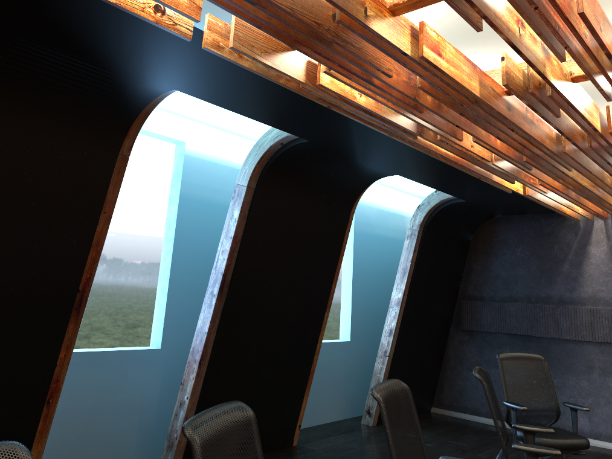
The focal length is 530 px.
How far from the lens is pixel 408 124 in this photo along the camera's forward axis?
390cm

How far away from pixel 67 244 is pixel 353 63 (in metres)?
2.52

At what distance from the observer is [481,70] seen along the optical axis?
3.22m

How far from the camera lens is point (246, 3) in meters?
2.28

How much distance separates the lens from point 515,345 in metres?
8.16

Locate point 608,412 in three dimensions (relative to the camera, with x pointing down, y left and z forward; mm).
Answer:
(2341, -3932, 7321)

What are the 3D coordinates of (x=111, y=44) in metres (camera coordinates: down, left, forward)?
(-1.08, 1.15, 3.00)

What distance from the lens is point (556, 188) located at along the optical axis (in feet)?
18.5

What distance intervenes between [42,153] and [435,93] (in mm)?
2690

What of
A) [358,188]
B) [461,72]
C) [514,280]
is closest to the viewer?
[461,72]

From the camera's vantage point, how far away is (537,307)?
26.2ft

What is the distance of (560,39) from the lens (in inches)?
94.6

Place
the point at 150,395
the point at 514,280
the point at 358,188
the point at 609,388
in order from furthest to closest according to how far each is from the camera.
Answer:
the point at 514,280
the point at 609,388
the point at 358,188
the point at 150,395

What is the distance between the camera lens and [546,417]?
5555 mm

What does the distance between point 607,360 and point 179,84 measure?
675 centimetres

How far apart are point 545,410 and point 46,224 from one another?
4.89 metres

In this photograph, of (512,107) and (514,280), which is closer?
(512,107)

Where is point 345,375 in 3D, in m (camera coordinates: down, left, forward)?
(2.09, -0.57, 8.08)

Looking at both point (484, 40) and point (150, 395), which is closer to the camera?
point (484, 40)

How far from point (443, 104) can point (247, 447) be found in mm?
2441

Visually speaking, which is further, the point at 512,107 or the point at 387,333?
the point at 387,333

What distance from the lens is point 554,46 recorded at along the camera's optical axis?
8.19ft

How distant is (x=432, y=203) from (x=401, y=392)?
457 centimetres
